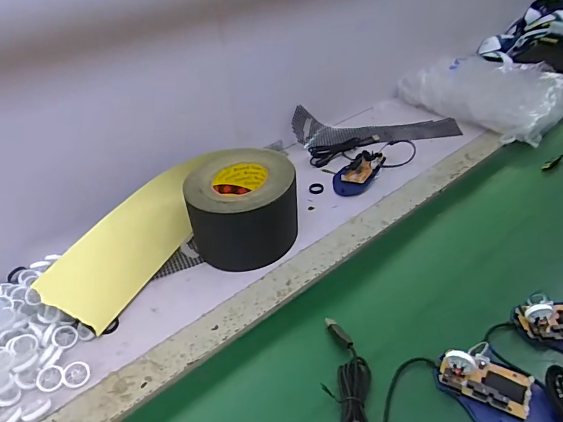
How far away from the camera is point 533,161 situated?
757mm

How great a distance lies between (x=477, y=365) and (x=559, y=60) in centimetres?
98.9

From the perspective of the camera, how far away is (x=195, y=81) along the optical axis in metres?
0.657

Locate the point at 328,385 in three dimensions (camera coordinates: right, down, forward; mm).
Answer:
(47, 174, 405)

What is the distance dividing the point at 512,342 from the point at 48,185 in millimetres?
618

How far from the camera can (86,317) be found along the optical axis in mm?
489

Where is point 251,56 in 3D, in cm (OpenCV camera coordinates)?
(-5.0, -25.7, 68.5)

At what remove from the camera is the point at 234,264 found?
1.901ft

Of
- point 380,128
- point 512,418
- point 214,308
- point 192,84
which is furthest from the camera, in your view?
point 380,128

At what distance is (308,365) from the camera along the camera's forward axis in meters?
0.430

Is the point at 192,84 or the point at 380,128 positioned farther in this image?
the point at 380,128

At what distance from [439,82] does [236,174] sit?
0.585 m

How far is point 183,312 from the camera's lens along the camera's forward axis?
0.512 m

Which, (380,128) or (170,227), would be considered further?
(380,128)

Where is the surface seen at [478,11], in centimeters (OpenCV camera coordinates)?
(53.3, -53.9, 110.9)

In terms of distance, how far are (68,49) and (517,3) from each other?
4.099ft

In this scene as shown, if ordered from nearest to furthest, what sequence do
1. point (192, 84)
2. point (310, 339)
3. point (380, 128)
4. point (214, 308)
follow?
point (310, 339), point (214, 308), point (192, 84), point (380, 128)

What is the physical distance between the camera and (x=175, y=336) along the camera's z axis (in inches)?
19.05

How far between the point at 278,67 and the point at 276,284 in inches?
15.72

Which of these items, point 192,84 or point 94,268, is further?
point 192,84

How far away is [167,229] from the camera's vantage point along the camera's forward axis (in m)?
0.587

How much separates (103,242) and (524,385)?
0.502m

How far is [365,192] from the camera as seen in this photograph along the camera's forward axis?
689mm
